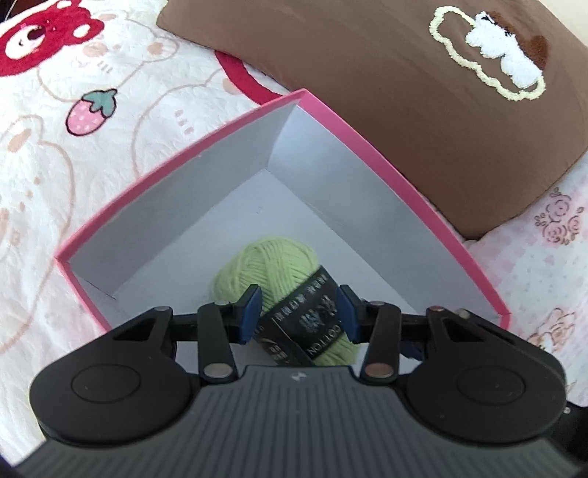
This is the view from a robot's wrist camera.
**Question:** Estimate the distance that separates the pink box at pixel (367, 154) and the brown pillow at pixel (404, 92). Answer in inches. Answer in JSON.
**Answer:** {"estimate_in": 5.6}

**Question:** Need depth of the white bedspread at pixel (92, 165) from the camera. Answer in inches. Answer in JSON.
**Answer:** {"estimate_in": 8.2}

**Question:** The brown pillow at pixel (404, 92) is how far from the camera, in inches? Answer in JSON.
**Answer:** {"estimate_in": 10.8}

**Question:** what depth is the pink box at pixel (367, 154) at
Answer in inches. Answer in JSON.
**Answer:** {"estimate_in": 8.1}

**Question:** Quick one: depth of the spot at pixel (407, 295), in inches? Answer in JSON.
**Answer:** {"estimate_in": 11.0}

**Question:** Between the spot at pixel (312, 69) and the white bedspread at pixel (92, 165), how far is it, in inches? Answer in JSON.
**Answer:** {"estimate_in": 11.0}

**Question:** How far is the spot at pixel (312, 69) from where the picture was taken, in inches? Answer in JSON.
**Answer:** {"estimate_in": 12.1}

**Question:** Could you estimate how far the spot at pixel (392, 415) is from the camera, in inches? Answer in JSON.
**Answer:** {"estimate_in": 1.8}

